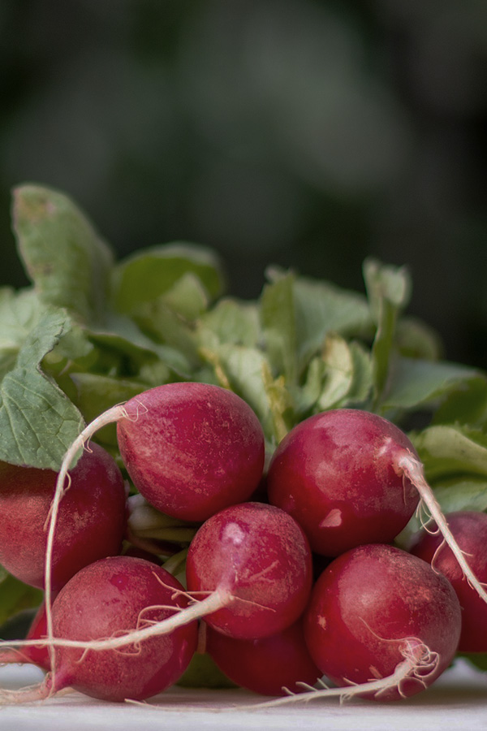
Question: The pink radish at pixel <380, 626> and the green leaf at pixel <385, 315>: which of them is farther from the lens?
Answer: green leaf

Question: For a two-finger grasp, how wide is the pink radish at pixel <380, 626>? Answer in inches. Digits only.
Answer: 1.1

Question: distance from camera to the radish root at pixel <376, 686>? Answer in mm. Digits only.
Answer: 194

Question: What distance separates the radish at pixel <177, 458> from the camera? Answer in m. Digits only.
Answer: 0.204

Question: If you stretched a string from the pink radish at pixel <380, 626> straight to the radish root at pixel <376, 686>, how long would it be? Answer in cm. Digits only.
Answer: 1.1

